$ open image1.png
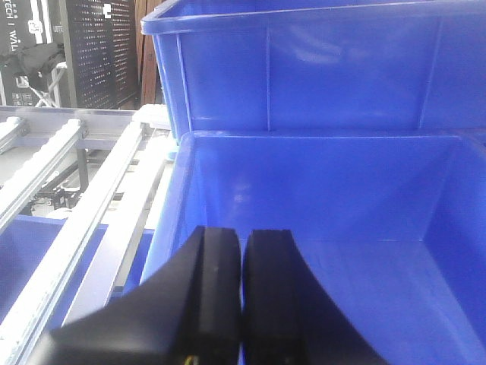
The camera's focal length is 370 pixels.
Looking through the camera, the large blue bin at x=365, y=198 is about 48.2 centimeters away.
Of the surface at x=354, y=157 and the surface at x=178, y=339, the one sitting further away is the surface at x=354, y=157.
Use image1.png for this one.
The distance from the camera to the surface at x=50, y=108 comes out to 89.3 centimeters.
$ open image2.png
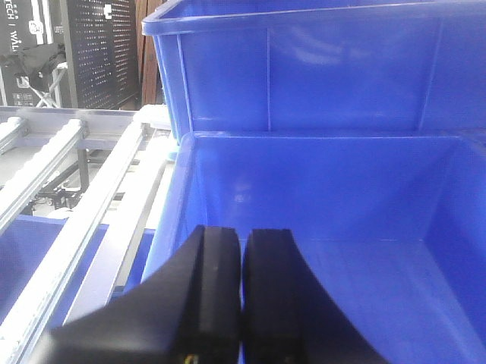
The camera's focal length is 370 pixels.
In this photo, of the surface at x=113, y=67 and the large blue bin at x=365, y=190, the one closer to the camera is the large blue bin at x=365, y=190.
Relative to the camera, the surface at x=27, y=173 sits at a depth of 69.1 centimeters.
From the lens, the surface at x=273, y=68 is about 42.3 centimeters away.
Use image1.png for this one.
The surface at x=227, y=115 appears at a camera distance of 45.4 centimeters.
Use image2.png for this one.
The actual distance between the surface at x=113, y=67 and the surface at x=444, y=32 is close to 200.4 centimeters.
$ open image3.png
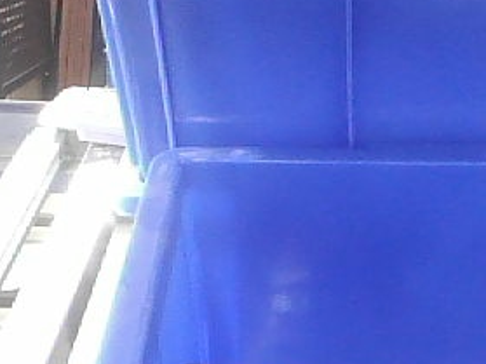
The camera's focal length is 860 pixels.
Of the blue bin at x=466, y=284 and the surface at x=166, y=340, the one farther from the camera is the blue bin at x=466, y=284.
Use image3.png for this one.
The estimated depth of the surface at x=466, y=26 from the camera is 42.8 centimeters.
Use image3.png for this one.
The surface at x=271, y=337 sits 49.5 centimeters from the camera.
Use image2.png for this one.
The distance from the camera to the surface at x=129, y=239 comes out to 50.8 centimeters.
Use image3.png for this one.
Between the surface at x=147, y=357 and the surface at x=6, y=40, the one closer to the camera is the surface at x=147, y=357.
